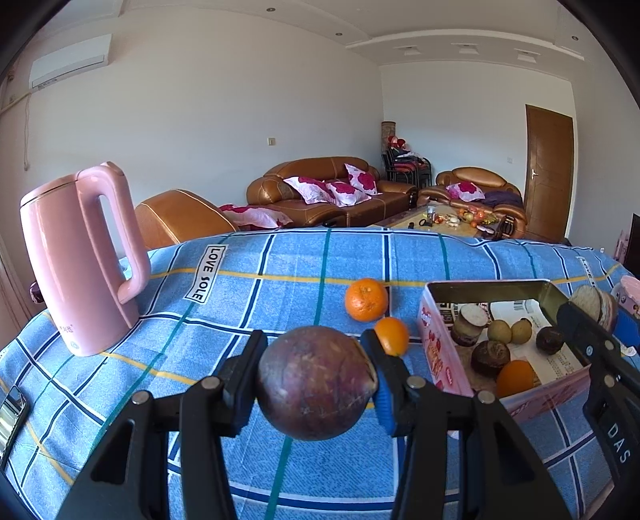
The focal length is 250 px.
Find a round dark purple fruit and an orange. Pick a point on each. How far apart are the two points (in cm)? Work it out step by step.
Round dark purple fruit: at (316, 380), depth ≈ 8.0 cm
Orange: at (365, 297), depth ≈ 24.3 cm
Difference in the image plane ≈ 5.4 cm
Depth difference = 24.3 - 8.0 = 16.3 cm
Distance = √(difference in the image plane² + depth difference²) = √(5.4² + 16.3²) = 17.2 cm
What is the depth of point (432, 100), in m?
3.030
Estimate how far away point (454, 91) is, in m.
2.699
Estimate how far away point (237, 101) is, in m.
1.953
